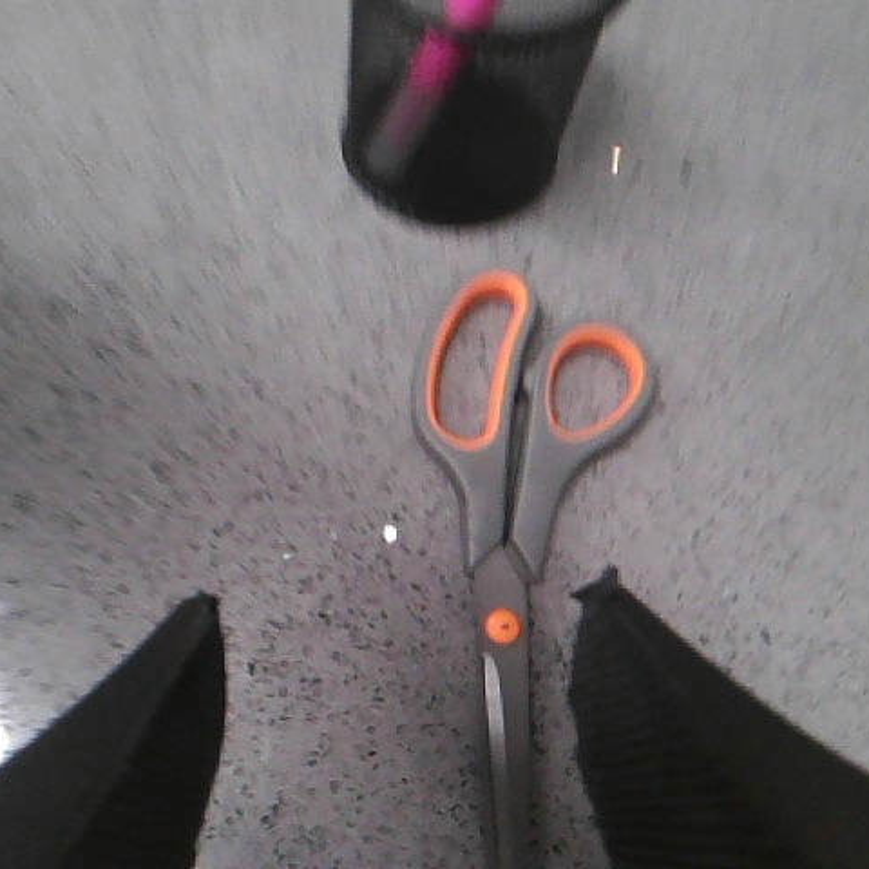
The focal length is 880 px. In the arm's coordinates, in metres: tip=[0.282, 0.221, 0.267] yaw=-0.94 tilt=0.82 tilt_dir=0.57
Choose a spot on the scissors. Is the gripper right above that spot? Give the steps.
Scissors: pixel (513, 471)
Going straight down, the gripper lands at: (383, 766)
Error right in the picture: about 0.044 m
Error up in the picture: about 0.088 m
Picture right, in the arm's axes = (cos(yaw), sin(yaw)) = (cos(-0.94), sin(-0.94)) = (0.590, -0.808)
Picture up, in the arm's axes = (-sin(yaw), cos(yaw)) = (0.808, 0.590)
Move = error right * picture right + error up * picture up = 0.044 * (0.590, -0.808) + 0.088 * (0.808, 0.590) = (0.097, 0.016) m
Target = tip + move = (0.282, 0.221) + (0.097, 0.016) = (0.379, 0.237) m
Length of the move = sqrt(0.097^2 + 0.016^2) = 0.098 m
Lined up (within 0.02 m)? 0.098 >= 0.02, so no
